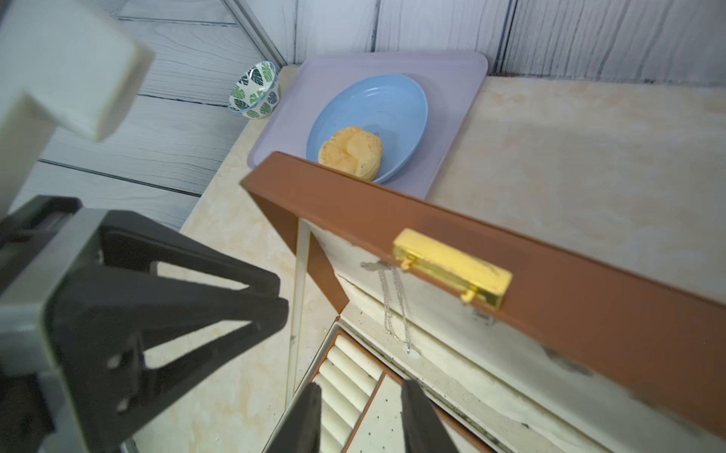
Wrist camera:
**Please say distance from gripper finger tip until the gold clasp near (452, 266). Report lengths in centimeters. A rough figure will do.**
6

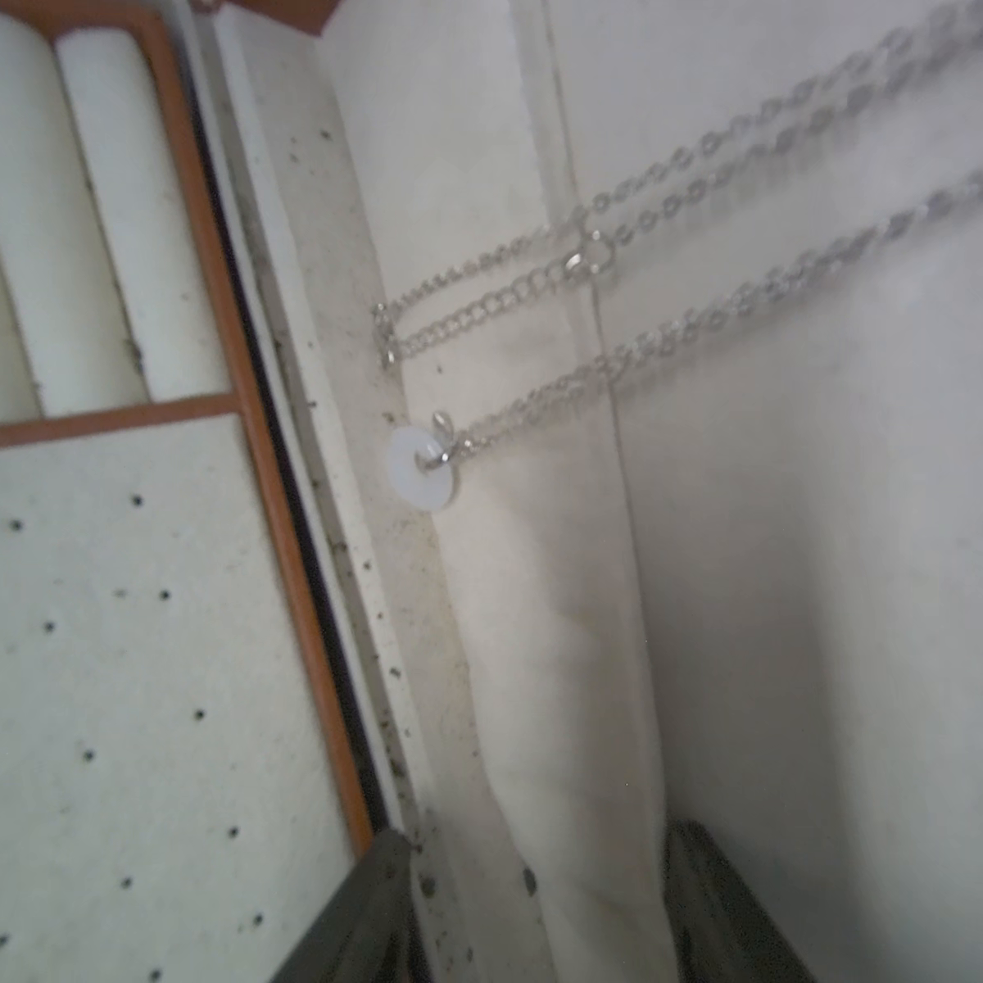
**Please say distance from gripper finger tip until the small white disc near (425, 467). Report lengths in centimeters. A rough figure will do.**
7

